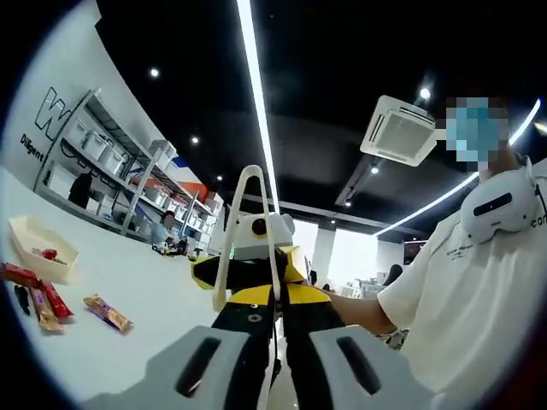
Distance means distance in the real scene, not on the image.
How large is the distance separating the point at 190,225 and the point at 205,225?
31.21 inches

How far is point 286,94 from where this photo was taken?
197.8 centimetres

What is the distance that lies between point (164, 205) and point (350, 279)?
5.281 m

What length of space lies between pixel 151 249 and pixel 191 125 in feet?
8.743

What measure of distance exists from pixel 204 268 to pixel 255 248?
102mm

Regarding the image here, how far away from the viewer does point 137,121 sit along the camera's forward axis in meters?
2.063

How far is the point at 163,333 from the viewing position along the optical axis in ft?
0.624

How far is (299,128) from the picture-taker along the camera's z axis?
8.285ft

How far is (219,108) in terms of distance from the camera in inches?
95.98

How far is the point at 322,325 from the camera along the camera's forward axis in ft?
0.208

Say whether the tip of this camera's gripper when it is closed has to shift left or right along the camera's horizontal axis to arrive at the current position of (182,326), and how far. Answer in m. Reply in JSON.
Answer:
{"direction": "left", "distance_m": 0.174}

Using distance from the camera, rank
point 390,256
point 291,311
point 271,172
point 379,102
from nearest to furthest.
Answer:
point 291,311 → point 379,102 → point 271,172 → point 390,256

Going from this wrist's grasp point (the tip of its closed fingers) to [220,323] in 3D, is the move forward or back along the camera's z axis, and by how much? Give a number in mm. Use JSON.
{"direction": "back", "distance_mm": 61}

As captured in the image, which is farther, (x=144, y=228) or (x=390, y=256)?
(x=390, y=256)

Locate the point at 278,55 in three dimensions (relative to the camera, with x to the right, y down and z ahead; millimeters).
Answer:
(16, -1596, 1445)

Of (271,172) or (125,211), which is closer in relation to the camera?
(125,211)

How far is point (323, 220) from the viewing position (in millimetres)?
5788

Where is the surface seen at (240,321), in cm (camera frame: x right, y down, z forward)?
(-1.6, 5.2, 6.7)

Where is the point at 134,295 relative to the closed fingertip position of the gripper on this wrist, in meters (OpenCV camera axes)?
(-0.310, 0.148, 0.141)

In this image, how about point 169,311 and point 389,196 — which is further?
point 389,196

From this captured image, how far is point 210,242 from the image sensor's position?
4.834 meters

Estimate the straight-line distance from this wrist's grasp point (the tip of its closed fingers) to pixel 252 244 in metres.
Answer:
0.098

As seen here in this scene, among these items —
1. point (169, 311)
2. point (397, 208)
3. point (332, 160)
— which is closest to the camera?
point (169, 311)

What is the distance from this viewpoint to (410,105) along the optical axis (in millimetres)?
1243

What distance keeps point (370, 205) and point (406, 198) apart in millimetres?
991

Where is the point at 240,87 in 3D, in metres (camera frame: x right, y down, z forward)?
(-0.482, -1.565, 2.005)

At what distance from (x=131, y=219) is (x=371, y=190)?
4511mm
